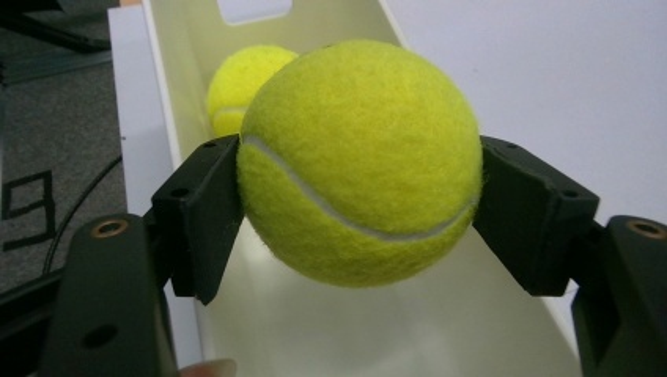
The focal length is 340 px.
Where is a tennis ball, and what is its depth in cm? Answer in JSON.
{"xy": [359, 156], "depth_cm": 7.8}
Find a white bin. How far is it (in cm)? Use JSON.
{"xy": [452, 322], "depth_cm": 16.9}
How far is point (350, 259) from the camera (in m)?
0.086
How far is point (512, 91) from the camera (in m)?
0.251
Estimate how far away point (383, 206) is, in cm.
8.0
